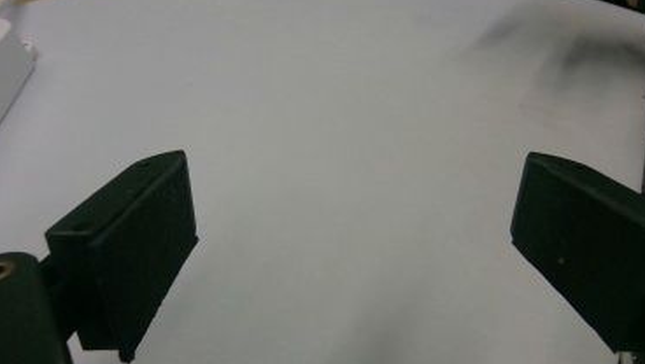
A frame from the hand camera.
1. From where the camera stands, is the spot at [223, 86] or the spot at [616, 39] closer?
spot at [223, 86]
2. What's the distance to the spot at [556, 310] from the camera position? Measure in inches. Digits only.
6.6
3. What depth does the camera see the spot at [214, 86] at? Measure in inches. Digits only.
11.1
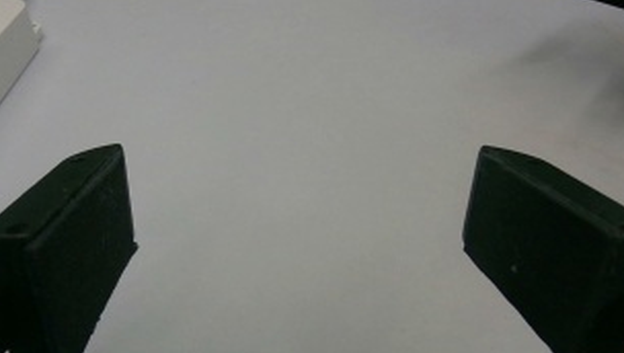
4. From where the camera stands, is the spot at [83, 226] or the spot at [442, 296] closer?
spot at [83, 226]
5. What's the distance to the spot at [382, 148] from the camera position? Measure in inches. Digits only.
10.7
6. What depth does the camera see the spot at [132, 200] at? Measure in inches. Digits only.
8.2
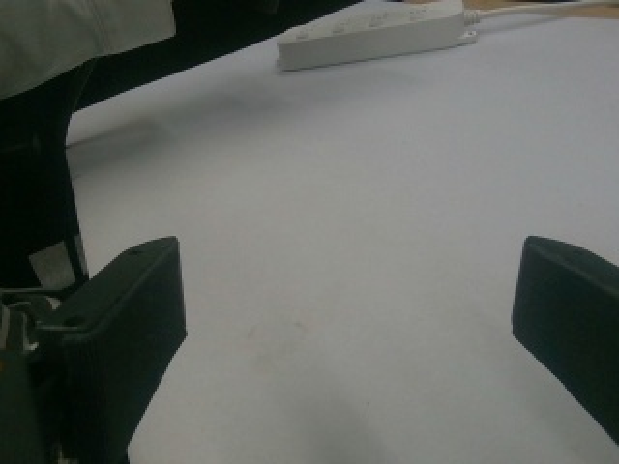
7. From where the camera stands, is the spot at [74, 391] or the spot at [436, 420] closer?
spot at [74, 391]
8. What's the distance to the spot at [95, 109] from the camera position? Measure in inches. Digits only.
20.4
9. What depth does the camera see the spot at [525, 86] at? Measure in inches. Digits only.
13.1
